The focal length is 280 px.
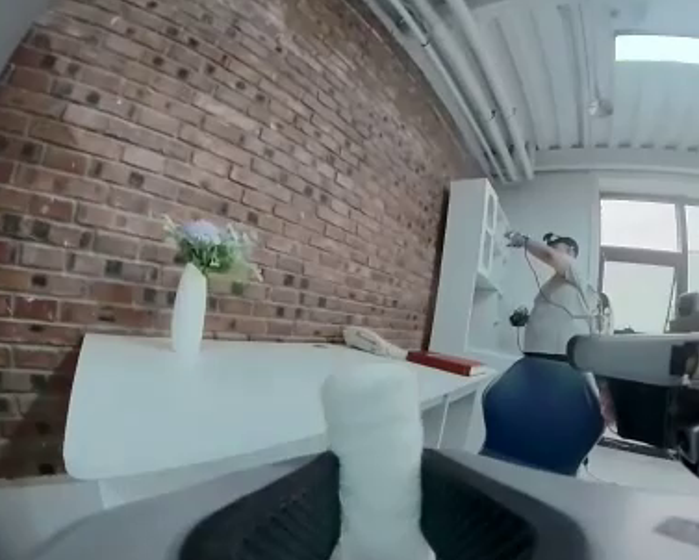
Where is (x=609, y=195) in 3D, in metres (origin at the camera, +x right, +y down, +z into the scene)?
(2.679, -0.986, 2.262)

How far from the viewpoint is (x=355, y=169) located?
4.096ft

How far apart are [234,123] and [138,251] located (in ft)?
1.608

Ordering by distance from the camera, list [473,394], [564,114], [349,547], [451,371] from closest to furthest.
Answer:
[349,547] < [451,371] < [473,394] < [564,114]

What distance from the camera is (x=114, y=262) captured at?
0.607 m

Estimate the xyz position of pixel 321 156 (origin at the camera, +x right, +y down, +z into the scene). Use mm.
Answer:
(-113, -496, 1101)

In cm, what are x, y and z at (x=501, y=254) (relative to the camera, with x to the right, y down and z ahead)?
(125.8, -23.4, 216.3)

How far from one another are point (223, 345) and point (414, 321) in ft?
4.084

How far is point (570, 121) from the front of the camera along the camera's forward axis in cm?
201.0

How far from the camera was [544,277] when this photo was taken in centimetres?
234.4

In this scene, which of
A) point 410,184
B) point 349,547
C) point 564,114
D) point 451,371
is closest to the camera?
point 349,547

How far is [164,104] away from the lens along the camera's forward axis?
663 millimetres

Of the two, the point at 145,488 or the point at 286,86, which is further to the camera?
the point at 286,86

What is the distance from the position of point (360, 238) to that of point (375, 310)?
1.237 feet

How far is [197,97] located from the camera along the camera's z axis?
730 mm

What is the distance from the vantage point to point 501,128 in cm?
210.7

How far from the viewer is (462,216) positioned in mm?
1782

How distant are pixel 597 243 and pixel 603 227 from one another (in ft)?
1.289

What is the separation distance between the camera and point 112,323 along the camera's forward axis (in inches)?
23.61

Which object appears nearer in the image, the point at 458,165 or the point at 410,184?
the point at 410,184

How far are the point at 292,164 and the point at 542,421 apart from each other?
4.394 feet

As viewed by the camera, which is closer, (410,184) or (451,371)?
(451,371)

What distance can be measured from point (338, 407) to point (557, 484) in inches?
3.07
